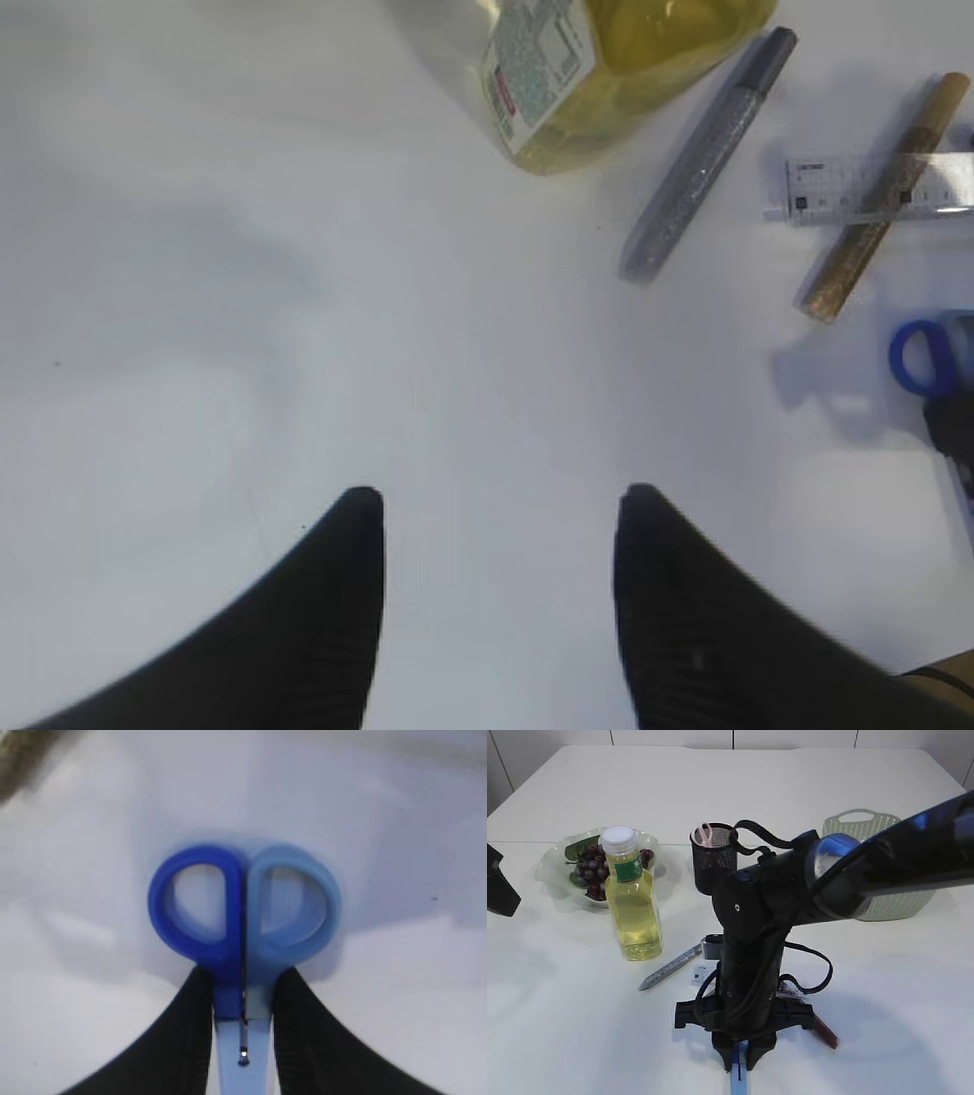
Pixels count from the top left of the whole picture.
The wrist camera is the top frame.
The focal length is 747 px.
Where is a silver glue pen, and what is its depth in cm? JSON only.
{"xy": [710, 153], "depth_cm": 32.7}
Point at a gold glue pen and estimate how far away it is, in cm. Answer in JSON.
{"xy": [852, 257], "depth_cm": 34.0}
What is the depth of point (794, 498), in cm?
33.8
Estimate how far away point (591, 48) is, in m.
0.204
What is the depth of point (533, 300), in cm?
32.0
